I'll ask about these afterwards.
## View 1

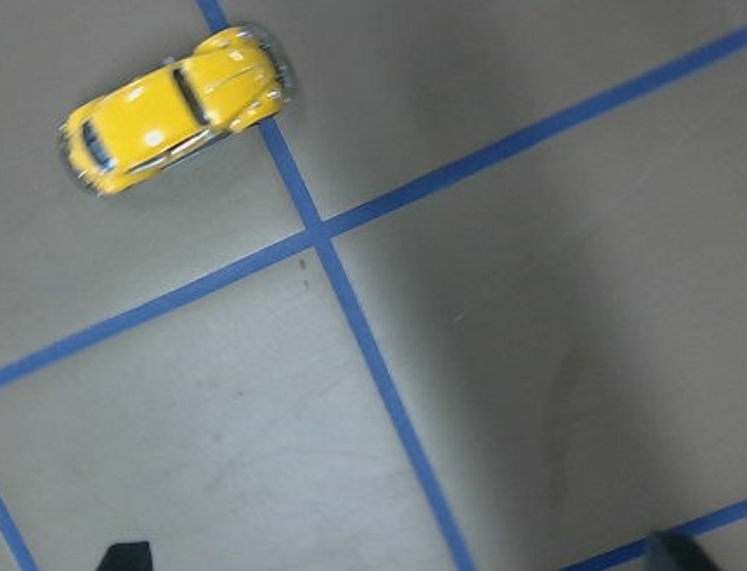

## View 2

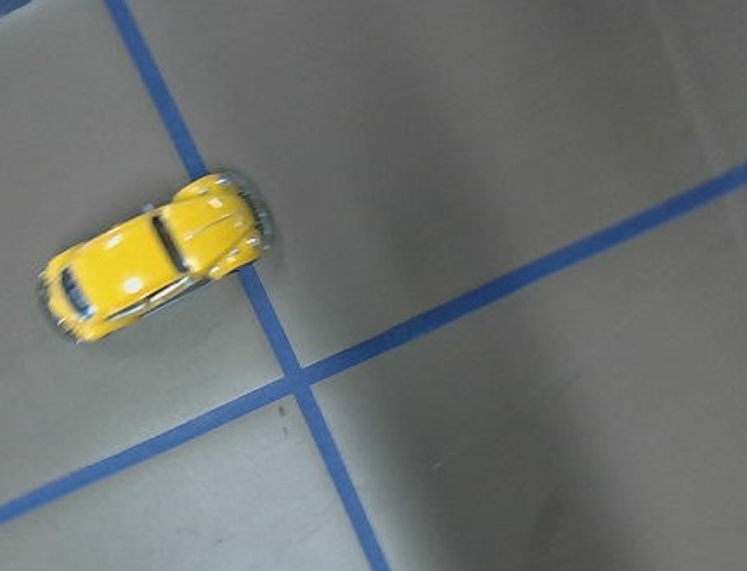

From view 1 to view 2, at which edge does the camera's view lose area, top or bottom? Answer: bottom
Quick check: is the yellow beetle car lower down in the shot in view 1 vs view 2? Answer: no
